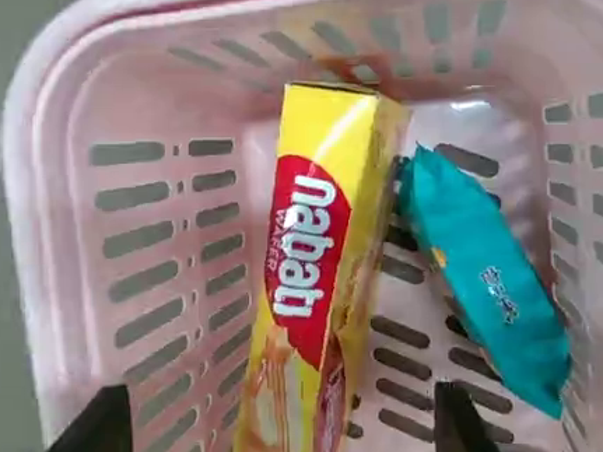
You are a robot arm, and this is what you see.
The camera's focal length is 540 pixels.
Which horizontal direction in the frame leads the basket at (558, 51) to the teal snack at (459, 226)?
left

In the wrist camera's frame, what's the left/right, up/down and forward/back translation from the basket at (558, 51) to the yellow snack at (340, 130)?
2.9 inches to the left, 1.0 inches down and 0.8 inches forward

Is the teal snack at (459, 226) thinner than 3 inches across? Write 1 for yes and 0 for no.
1

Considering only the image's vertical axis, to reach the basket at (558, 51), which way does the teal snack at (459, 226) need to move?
up

